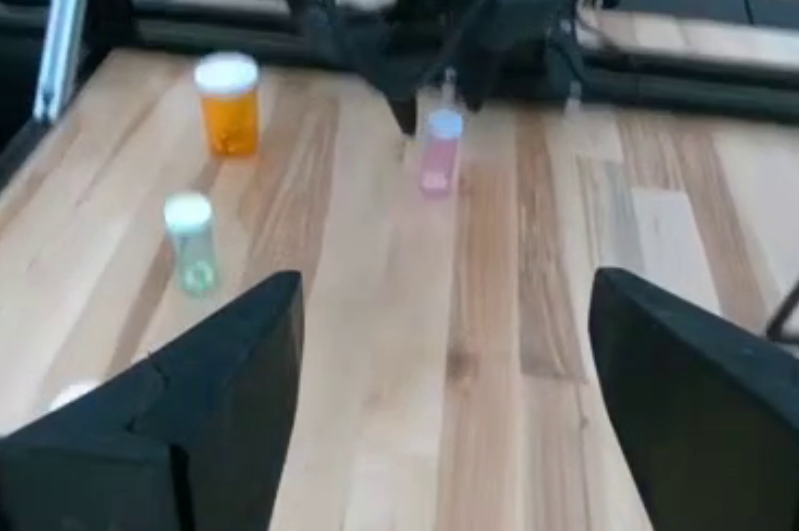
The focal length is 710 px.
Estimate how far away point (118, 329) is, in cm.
41.7
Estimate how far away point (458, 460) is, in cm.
36.7
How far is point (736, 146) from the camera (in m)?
0.590
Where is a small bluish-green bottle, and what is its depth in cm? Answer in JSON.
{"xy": [188, 212], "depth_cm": 40.7}
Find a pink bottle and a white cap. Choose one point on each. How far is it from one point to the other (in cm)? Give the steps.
Pink bottle: pixel (445, 120), depth ≈ 48.9 cm
White cap: pixel (227, 70), depth ≈ 51.3 cm
Difference in the image plane ≈ 16.1 cm
Depth difference = 51.3 - 48.9 = 2.4 cm
Total distance = √(difference in the image plane² + depth difference²) = √(16.1² + 2.4²) = 16.3 cm
